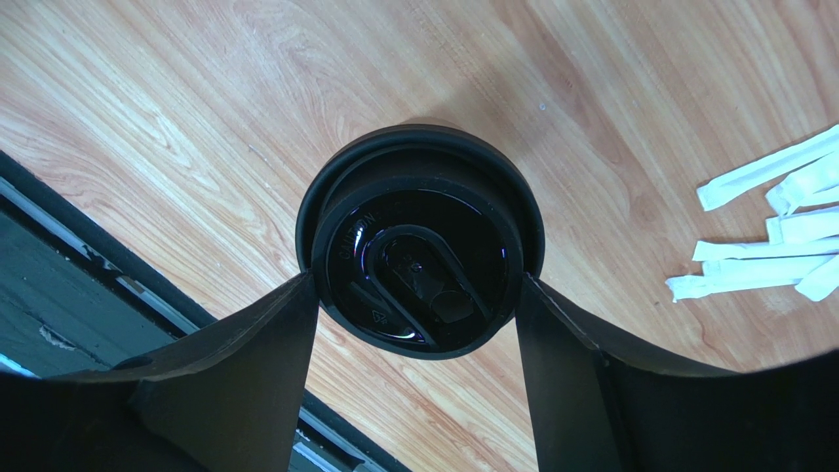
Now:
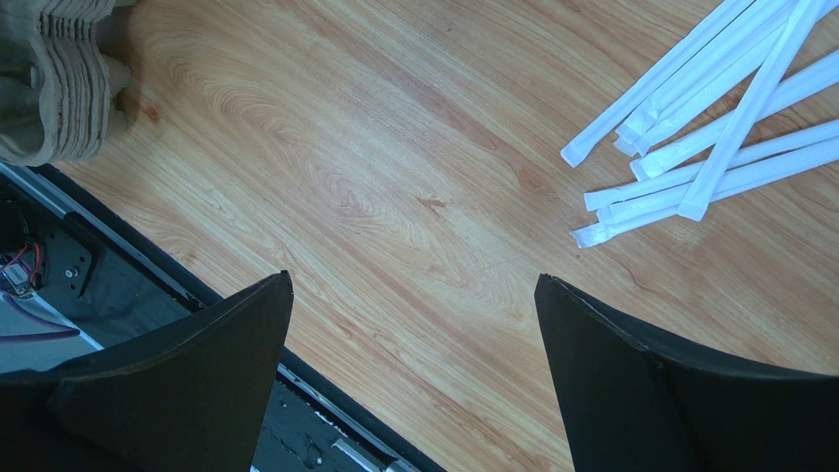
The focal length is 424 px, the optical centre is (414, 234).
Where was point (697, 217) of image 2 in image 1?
[816, 297]
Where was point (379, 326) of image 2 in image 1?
hidden
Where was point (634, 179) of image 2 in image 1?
[764, 239]
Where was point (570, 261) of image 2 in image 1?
[646, 307]
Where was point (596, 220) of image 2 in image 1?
[698, 272]
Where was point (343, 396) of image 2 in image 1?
[314, 400]
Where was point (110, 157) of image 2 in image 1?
out of view
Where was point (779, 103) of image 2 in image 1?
out of view
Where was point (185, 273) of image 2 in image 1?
[90, 225]
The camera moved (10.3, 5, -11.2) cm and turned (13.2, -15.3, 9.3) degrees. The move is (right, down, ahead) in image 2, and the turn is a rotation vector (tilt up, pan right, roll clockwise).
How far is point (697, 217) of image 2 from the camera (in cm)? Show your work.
In image 1: (816, 297)
Lens distortion: small
Corrected for the turn = (816, 297) rotated by (-13.2, 15.3, -9.3) degrees = (1171, 339)
Parallax in x = 1171 − 697 = 474 px
Pixels from centre = 1171 − 414 = 757 px
Depth = (focal length × move right − pixels from centre × move ahead) ÷ parallax = (424 × 10.3 − 757 × (-11.2)) ÷ 474 = (4367.2 − (-8478.4)) ÷ 474 = 12845.6 ÷ 474 = 27.1 cm
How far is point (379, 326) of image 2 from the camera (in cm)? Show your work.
In image 1: hidden, so can't triangulate
Estimated depth ≈ 37.2 cm
